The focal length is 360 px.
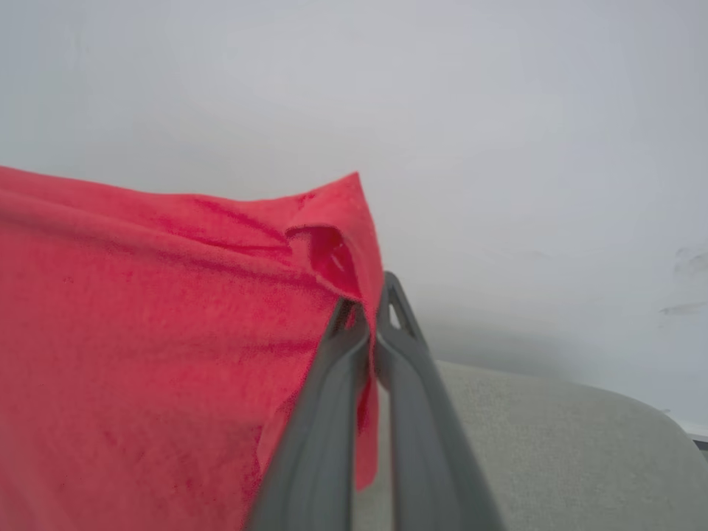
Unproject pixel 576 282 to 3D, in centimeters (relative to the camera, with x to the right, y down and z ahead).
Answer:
(29.4, 2.3, 46.3)

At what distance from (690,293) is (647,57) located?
1.042 feet

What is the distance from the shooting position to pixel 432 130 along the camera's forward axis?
36.9cm

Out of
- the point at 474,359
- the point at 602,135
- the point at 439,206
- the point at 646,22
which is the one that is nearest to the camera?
the point at 646,22

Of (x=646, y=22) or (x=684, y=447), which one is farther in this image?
(x=684, y=447)

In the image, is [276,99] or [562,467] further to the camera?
[276,99]

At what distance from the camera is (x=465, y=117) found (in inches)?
13.92

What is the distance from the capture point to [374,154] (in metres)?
0.40

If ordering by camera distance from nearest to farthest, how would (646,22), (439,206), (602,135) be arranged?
(646,22) < (602,135) < (439,206)

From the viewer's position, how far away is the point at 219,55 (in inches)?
14.18

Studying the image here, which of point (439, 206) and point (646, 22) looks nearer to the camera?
point (646, 22)

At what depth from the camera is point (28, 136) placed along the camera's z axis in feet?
1.57

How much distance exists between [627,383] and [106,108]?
2.808 feet

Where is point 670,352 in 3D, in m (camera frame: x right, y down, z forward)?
(0.474, 0.130, 0.510)

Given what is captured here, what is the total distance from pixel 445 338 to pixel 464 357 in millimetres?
55

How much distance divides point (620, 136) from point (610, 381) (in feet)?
1.45

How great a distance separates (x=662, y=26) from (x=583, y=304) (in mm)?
335

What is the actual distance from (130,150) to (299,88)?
0.25 m

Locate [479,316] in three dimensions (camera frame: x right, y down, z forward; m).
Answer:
(0.190, 0.077, 0.540)

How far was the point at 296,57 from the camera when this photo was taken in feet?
1.14

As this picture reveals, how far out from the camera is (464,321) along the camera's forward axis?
0.56m

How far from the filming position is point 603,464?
0.32 meters

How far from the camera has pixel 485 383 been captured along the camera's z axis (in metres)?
0.39
